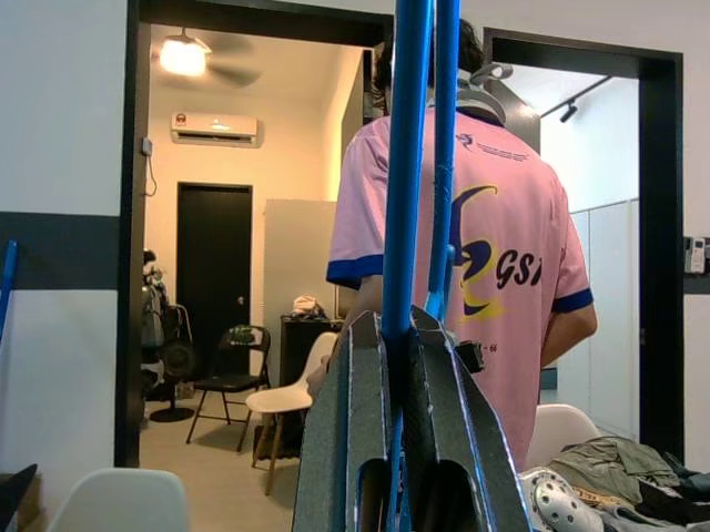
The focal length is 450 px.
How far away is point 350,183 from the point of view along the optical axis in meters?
0.777

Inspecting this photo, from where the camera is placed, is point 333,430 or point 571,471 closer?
point 333,430

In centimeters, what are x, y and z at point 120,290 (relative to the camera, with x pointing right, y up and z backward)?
(-85.6, -9.6, -162.0)

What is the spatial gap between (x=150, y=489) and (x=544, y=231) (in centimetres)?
90.2

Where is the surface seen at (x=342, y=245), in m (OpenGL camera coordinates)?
(-0.027, 0.032, -0.763)

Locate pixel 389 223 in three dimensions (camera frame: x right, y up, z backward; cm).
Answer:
(0.6, 0.8, -8.4)

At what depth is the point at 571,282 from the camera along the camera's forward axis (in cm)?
85.9

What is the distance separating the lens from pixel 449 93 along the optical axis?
4.99 inches

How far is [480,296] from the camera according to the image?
0.771m

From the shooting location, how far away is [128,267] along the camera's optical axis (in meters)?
1.637

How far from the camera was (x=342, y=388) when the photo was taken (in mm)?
78

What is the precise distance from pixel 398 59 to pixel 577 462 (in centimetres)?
114.0

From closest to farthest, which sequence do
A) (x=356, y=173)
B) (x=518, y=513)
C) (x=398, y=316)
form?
1. (x=518, y=513)
2. (x=398, y=316)
3. (x=356, y=173)

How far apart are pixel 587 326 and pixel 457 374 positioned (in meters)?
0.892

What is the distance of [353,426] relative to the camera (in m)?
0.068

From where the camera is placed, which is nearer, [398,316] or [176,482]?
[398,316]

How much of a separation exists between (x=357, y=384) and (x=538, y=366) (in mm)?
825

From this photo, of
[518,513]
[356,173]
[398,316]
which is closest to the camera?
[518,513]

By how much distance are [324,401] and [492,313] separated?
2.437 feet

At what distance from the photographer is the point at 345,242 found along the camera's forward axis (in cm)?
76.0

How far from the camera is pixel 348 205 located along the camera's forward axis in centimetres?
76.9

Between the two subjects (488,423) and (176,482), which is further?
(176,482)

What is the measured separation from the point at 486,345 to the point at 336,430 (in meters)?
0.744
